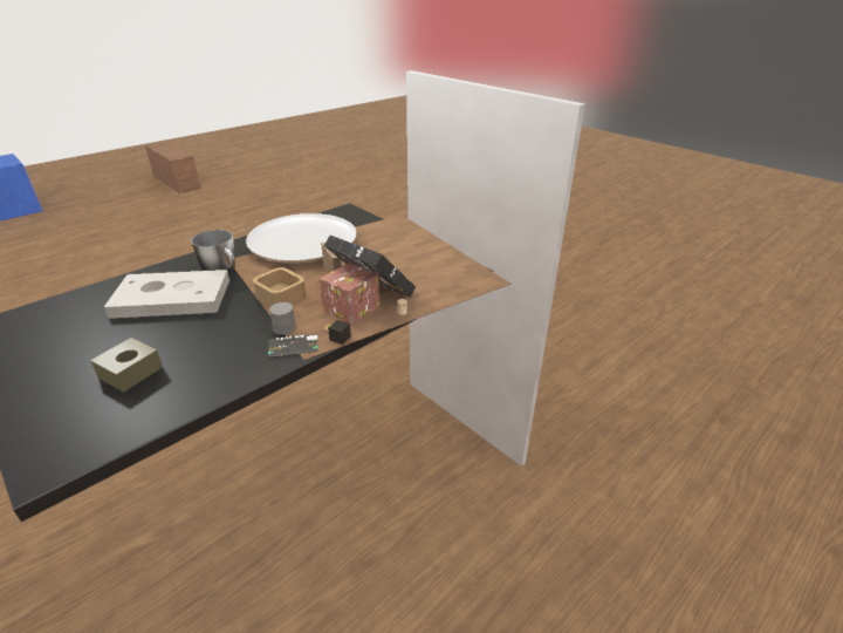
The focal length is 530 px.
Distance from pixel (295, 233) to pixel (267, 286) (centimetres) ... 27.2
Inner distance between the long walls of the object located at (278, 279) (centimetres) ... 6.3
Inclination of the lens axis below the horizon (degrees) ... 34
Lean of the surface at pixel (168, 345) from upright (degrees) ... 90
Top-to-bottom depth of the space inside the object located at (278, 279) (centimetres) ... 3.2
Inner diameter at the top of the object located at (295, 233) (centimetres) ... 25.6
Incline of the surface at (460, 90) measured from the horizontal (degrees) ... 90
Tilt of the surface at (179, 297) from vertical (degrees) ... 90
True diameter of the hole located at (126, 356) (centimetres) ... 3.4
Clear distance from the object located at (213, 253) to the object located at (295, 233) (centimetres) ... 3.7
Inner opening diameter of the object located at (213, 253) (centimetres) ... 8.3
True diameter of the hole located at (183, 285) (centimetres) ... 4.0
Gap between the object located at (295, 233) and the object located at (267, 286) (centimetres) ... 6.1
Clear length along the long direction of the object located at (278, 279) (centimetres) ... 7.2
